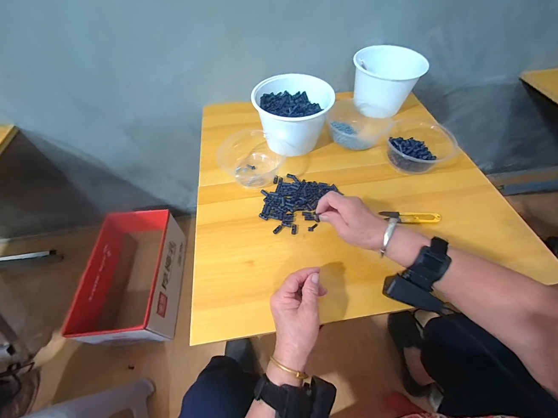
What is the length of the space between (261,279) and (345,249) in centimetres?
14.8

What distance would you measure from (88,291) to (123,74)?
1.957ft

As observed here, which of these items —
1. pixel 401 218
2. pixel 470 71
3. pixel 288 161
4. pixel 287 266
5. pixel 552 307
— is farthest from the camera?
pixel 470 71

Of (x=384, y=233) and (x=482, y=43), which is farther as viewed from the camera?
(x=482, y=43)

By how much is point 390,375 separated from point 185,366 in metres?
0.603

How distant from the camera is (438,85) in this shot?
710 millimetres

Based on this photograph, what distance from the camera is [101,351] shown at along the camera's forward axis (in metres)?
0.712

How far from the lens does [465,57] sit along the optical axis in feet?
2.149

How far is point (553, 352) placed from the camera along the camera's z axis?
23.3 centimetres

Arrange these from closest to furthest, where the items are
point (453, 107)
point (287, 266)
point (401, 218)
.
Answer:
point (287, 266) < point (401, 218) < point (453, 107)

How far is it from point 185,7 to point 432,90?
68.4 cm

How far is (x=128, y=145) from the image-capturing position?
2.370 ft

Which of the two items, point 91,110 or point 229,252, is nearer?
point 229,252

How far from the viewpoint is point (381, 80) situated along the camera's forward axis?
1.700ft

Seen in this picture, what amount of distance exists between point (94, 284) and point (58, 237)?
1.656 feet

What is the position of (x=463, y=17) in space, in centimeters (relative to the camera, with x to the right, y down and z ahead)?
(42.6, -44.1, 55.8)

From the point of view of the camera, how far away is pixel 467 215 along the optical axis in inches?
17.43

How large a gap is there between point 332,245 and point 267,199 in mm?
151

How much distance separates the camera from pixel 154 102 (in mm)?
642

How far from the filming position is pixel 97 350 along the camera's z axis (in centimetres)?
70.9

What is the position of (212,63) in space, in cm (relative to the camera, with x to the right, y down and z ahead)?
(-16.4, -35.9, 59.6)

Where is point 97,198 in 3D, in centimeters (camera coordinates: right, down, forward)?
(-64.7, -3.9, 86.4)

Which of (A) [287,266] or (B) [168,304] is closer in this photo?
(A) [287,266]
